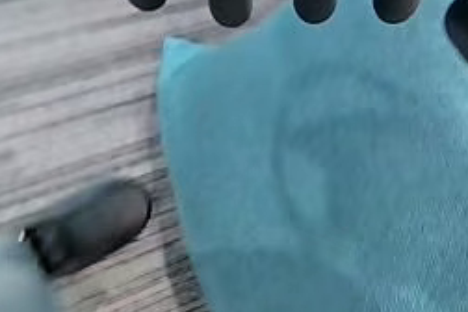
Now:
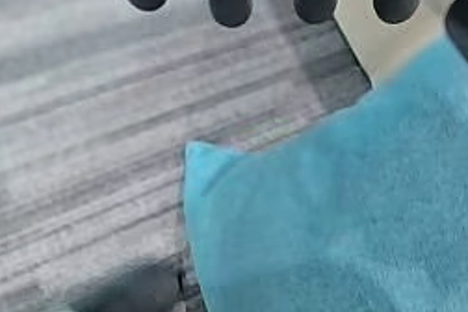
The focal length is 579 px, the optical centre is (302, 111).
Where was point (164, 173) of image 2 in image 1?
[141, 65]
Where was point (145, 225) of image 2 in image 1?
[120, 110]
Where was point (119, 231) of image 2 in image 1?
[95, 113]
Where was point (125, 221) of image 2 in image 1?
[101, 105]
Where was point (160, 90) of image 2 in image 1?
out of view
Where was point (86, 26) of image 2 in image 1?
out of view
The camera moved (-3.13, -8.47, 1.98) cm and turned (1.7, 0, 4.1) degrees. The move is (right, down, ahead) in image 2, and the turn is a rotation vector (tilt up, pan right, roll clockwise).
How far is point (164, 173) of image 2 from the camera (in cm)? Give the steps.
In image 1: (141, 65)
Lens distortion: small
Corrected for the turn = (141, 65) rotated by (-1.7, 0, -4.1) degrees = (139, 94)
Shift in y = 94 − 173 = -79 px
Pixels from centre = 94 − 111 = -17 px
Depth = (focal length × move down − pixels from centre × move ahead) / shift = (579 × (-8.47) − (-17) × 1.98) / (-79) = (-4904.13 − (-33.66)) / (-79) = -4870.47 / (-79) = 61.7 cm
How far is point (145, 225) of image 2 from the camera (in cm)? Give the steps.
In image 1: (120, 110)
Lens distortion: small
Corrected for the turn = (120, 110) rotated by (-1.7, 0, -4.1) degrees = (121, 140)
Shift in y = 140 − 225 = -85 px
Pixels from centre = 140 − 111 = 29 px
Depth = (focal length × move down − pixels from centre × move ahead) / shift = (579 × (-8.47) − 29 × 1.98) / (-85) = (-4904.13 − 57.42) / (-85) = -4961.55 / (-85) = 58.4 cm
